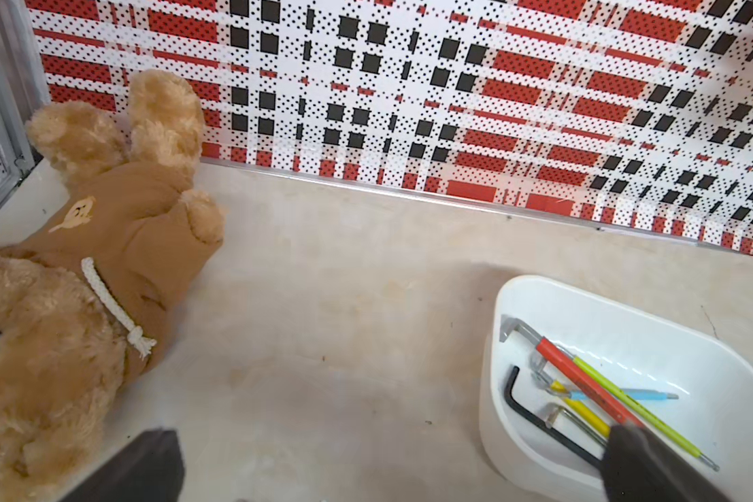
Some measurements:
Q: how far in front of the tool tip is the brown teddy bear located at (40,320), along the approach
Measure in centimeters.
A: Around 14.7 centimeters
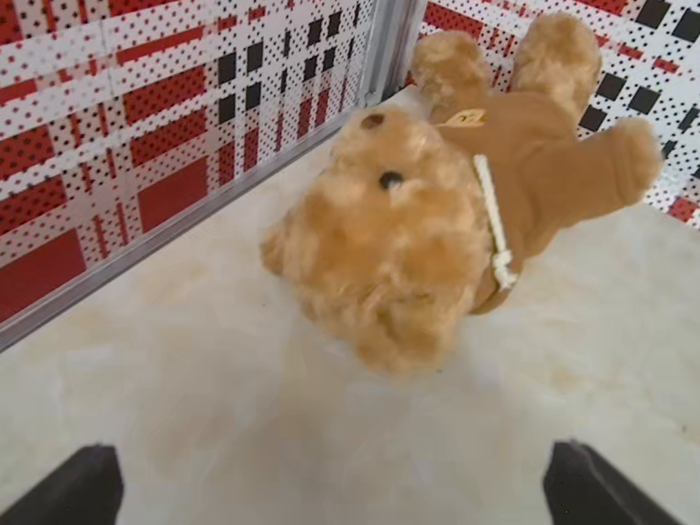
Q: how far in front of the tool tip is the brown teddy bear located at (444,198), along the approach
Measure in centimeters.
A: Around 15.3 centimeters
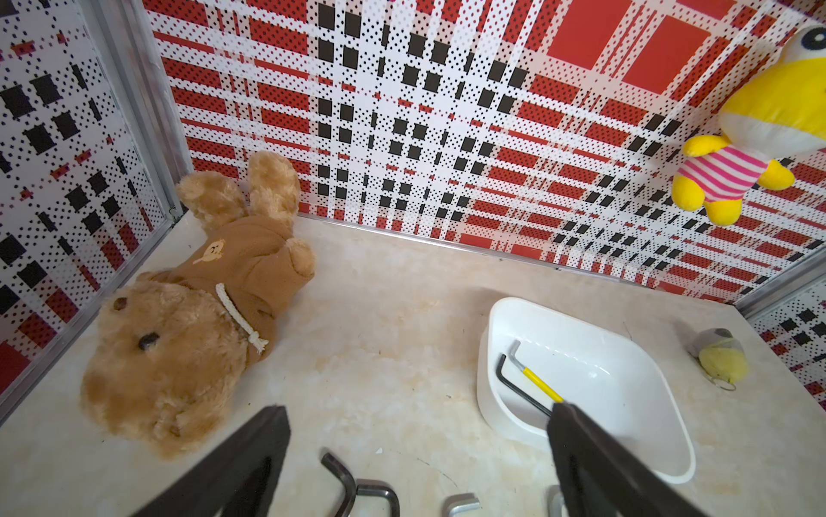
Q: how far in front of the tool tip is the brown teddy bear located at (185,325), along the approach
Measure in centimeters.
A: Around 13.1 centimeters
